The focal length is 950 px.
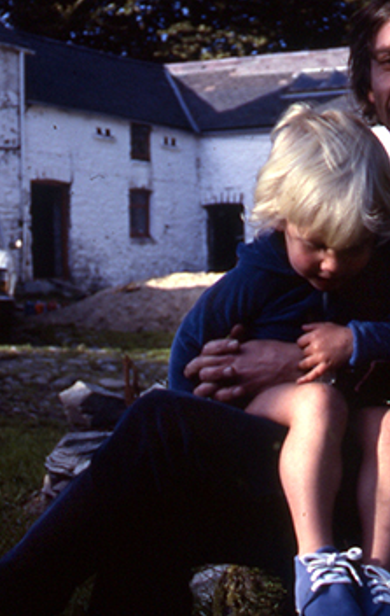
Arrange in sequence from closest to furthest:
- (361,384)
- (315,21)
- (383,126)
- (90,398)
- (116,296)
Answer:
(361,384) → (383,126) → (90,398) → (116,296) → (315,21)

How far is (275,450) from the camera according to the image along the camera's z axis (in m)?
2.11

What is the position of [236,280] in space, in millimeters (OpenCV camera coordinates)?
(107, -68, 2420)

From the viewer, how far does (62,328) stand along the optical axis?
52.0 ft

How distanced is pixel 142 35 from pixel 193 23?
1.85 m

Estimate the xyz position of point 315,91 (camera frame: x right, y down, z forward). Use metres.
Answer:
(3.38, -6.02, 26.76)

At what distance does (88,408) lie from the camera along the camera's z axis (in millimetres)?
6317

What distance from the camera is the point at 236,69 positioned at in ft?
95.7

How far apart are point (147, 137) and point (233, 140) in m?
2.56

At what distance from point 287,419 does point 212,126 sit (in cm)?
2566

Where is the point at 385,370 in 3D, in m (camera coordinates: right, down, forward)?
(0.44, 0.14, 2.16)

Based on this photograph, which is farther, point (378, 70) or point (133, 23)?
point (133, 23)

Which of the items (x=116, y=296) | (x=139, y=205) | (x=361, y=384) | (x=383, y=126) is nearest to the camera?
(x=361, y=384)

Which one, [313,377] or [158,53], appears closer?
[313,377]

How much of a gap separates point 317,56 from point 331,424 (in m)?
27.6

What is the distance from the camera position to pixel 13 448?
258 inches

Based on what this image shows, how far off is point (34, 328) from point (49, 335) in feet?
2.92

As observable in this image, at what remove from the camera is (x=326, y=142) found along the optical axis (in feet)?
7.51

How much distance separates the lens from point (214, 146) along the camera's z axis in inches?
1081

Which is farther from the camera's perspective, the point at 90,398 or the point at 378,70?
the point at 90,398

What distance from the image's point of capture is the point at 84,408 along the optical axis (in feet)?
20.8

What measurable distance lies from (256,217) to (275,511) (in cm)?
74

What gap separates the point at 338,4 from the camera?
110 feet
